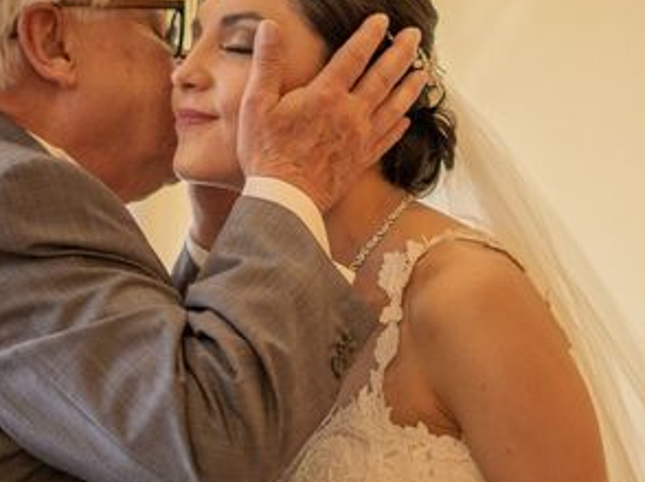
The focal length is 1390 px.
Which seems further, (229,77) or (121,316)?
(229,77)

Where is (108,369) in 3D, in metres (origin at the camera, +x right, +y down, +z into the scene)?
(-0.22, 0.13, 1.45)

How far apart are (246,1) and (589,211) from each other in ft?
6.49

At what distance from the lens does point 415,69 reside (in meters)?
1.89

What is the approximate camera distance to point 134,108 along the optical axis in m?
2.04

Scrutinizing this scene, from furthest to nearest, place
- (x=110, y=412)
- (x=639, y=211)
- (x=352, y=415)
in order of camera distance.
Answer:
1. (x=639, y=211)
2. (x=352, y=415)
3. (x=110, y=412)

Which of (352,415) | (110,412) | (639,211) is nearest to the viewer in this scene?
(110,412)

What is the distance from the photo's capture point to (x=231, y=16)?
1.93 metres

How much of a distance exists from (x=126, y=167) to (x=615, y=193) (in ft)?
6.19

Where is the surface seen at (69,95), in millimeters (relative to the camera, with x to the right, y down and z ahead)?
(-359, -206, 1983)

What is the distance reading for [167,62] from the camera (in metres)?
2.09

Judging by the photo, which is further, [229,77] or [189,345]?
[229,77]

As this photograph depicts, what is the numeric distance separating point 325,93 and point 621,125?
7.06ft

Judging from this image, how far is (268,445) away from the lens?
1.45 meters

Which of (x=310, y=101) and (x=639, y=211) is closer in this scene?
(x=310, y=101)

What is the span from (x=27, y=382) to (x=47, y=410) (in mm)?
37

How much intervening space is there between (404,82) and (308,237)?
34 cm

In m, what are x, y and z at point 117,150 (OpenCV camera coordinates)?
(-0.30, -0.13, 2.06)

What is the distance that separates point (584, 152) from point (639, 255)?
354 millimetres

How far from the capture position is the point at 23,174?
5.15 feet

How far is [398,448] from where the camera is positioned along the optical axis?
1.79 metres

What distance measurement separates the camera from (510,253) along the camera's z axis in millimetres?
1849

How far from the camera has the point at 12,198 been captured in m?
1.56
